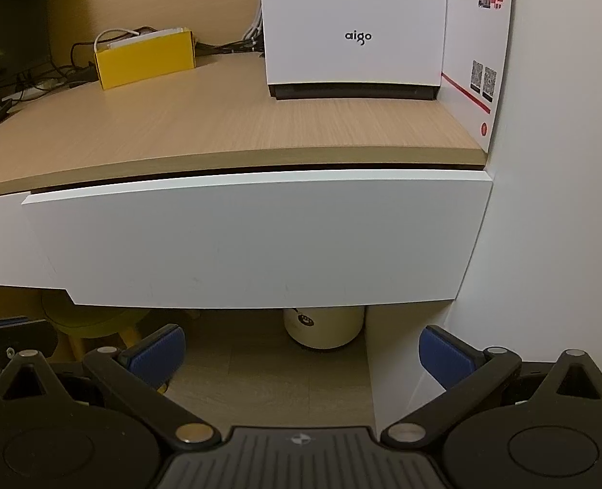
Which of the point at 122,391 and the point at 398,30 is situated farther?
the point at 398,30

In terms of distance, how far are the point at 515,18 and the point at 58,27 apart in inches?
38.53

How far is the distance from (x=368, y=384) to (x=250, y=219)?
78.3 centimetres

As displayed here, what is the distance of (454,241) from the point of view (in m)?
0.330

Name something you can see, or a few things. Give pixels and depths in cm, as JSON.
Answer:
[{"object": "cream bin", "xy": [324, 327], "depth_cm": 95.4}]

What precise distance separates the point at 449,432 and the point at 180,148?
31.0cm

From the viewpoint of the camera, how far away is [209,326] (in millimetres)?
1115

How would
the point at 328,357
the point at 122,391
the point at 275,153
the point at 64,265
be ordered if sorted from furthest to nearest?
the point at 328,357 > the point at 64,265 > the point at 275,153 > the point at 122,391

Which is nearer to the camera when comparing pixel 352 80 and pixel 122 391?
pixel 122 391

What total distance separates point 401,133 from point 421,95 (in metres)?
0.124

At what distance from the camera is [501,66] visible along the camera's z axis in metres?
0.230

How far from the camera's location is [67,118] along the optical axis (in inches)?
17.71

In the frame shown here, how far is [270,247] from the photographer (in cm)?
34.9

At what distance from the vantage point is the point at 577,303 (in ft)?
0.567

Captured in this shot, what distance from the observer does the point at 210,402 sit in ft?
3.028

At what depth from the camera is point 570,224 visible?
18.0cm

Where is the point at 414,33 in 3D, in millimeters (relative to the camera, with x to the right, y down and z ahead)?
(129, -238, 341)

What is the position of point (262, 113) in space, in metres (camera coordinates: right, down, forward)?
(-0.041, -0.139, 0.362)
